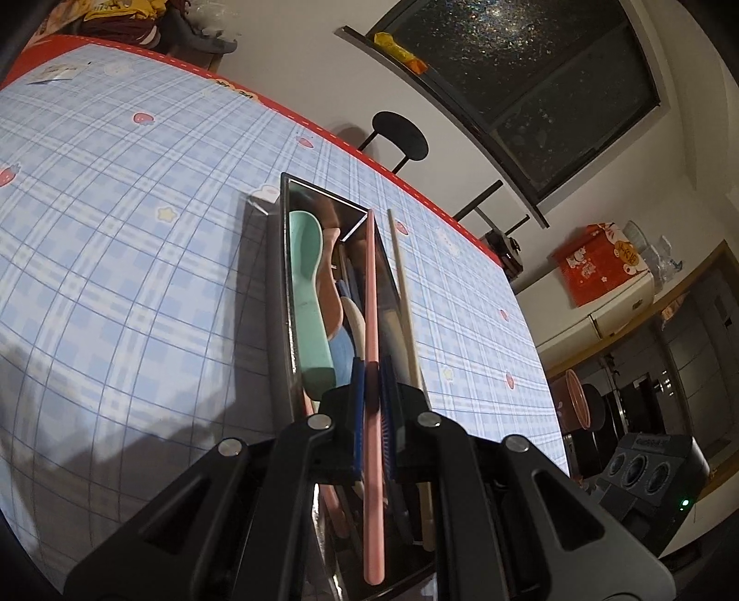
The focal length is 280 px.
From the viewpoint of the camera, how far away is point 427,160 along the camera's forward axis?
3.956 feet

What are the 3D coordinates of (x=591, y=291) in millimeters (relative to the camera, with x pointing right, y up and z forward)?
(1365, 32, 1363)

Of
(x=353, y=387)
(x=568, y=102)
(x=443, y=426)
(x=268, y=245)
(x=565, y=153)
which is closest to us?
(x=443, y=426)

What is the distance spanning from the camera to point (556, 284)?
5.242 feet

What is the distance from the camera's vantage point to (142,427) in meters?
0.09

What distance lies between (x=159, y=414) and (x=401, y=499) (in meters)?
0.15

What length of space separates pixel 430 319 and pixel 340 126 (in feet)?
3.48

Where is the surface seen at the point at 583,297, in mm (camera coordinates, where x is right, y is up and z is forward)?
(1325, 1, 1401)

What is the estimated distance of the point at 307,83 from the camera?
873mm

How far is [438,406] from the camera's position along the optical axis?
0.790 feet

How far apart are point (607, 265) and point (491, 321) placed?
1575 mm

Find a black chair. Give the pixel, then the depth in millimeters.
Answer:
[401, 136], 933 millimeters

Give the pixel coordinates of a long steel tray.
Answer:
(282, 259)

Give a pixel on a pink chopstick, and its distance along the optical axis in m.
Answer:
(372, 296), 0.157 m

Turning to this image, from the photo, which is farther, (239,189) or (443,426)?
(239,189)

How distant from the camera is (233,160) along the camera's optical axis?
0.24 m

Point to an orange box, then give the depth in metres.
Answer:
[600,263], 1.353 metres

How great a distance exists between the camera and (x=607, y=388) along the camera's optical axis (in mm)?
2335

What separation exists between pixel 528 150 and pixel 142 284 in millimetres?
1766

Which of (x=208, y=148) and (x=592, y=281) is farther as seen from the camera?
(x=592, y=281)

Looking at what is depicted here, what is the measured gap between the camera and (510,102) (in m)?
1.05
